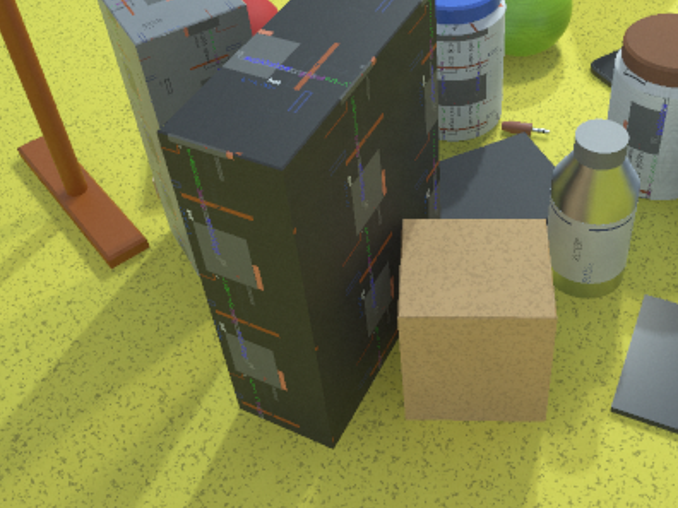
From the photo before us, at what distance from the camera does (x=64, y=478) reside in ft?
1.72

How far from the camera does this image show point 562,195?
522 millimetres

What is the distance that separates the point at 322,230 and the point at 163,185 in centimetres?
20.3

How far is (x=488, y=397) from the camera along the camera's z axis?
0.50 m

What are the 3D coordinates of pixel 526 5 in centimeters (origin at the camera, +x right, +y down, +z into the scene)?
(14.9, -19.7, 69.2)

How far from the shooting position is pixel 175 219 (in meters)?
0.60

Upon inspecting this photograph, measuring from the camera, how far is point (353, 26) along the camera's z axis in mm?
423

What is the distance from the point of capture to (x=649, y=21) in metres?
0.57

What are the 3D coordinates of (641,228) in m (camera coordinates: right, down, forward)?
(0.206, -0.018, 0.607)

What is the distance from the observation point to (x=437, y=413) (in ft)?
1.70

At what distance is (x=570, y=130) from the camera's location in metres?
0.68

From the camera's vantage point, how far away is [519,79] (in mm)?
728

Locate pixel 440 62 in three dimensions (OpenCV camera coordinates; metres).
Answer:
(0.072, -0.136, 0.623)

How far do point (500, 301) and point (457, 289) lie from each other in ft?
0.07
